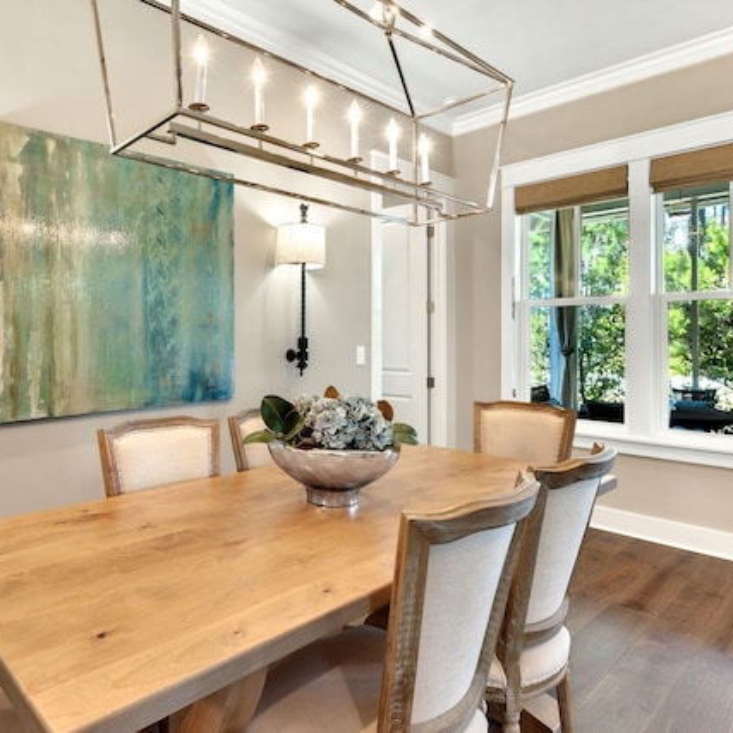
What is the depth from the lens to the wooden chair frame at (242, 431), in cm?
221.0
